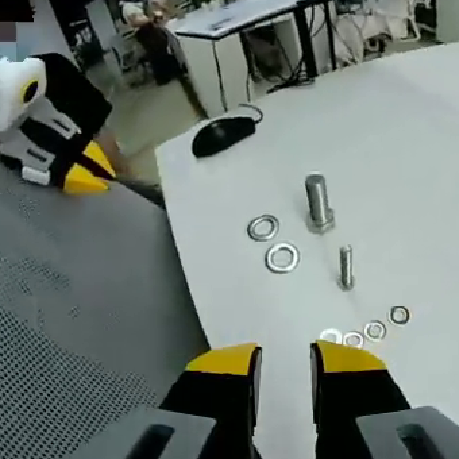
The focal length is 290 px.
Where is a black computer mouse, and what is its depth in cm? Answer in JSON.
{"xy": [223, 132], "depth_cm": 43.3}
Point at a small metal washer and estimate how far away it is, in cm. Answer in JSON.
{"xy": [277, 267], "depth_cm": 28.1}
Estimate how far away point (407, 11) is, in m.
1.492
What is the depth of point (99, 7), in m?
2.899
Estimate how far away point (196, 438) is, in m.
0.046
